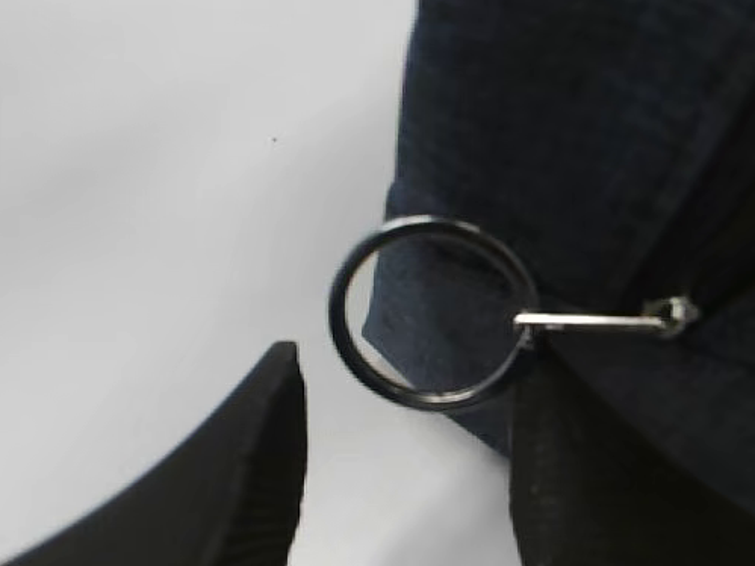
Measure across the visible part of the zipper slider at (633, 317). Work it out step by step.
Real size ≈ 2.5 cm
Edges: (515, 317), (698, 317)
Size in the image = 698 - 515 = 183 px
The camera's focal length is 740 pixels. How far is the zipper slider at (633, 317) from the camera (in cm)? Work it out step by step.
Depth = focal length · real size / size in the image = 740 · 2.5 / 183 = 10.1 cm
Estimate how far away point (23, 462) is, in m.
0.19
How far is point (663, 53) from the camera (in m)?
0.07
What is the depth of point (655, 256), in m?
0.09
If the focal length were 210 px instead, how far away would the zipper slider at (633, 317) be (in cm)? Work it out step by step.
Depth = focal length · real size / size in the image = 210 · 2.5 / 183 = 2.9 cm
